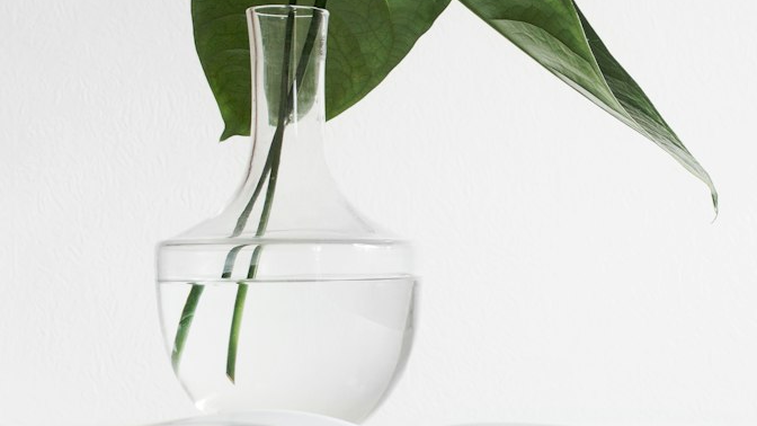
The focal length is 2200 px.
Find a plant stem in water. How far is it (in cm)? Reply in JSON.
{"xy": [257, 188], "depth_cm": 126.7}
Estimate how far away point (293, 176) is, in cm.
125.8
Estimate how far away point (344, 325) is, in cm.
123.3
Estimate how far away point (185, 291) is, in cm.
123.9
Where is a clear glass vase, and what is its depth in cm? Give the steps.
Pixel: (286, 259)
Endpoints: (286, 6), (290, 408)
Size in the image = sqrt((290 - 286)^2 + (408 - 6)^2) = 402 px
Real size ≈ 22.7 cm
Depth = focal length * real size / size in the image = 2200 * 22.7 / 402 = 124.2 cm
